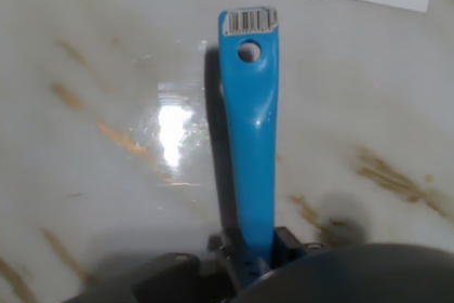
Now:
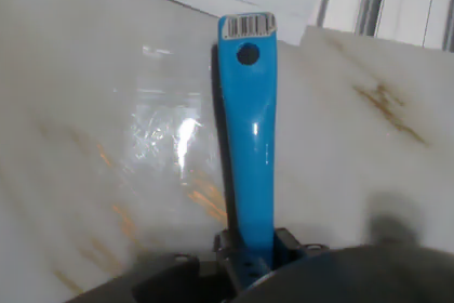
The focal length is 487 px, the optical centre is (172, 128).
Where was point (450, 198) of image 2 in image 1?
out of view
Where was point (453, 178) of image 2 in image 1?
out of view
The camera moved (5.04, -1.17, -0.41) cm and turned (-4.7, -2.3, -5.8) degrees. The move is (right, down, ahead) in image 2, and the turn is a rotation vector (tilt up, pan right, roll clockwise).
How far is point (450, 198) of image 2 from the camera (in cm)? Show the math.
Match in image 1: out of view, so can't triangulate
Depth ≈ 25.0 cm
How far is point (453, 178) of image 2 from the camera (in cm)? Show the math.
Match in image 1: out of view, so can't triangulate
Depth ≈ 25.1 cm
